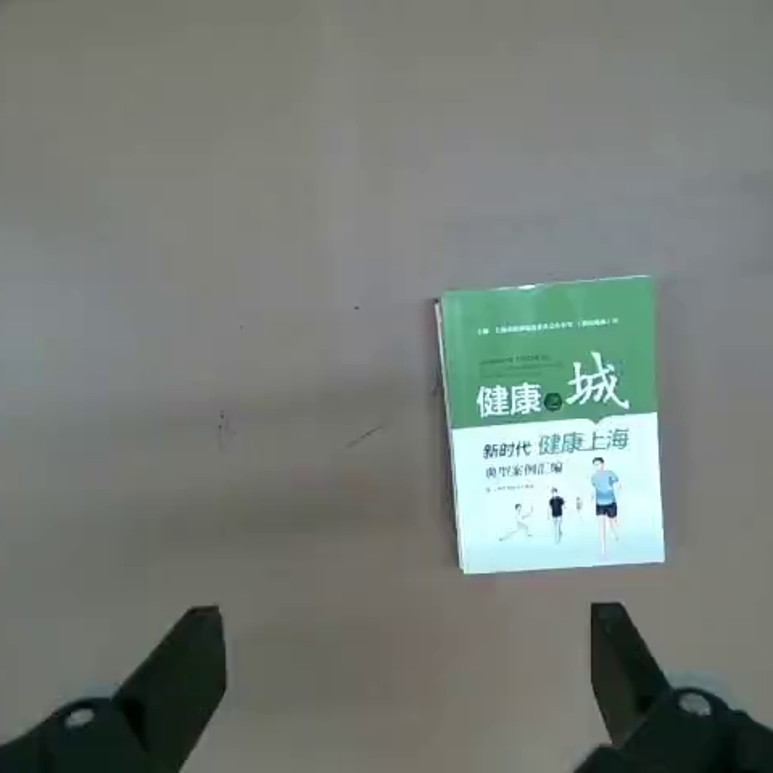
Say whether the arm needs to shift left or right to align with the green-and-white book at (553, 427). right
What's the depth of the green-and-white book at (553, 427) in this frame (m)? 0.519
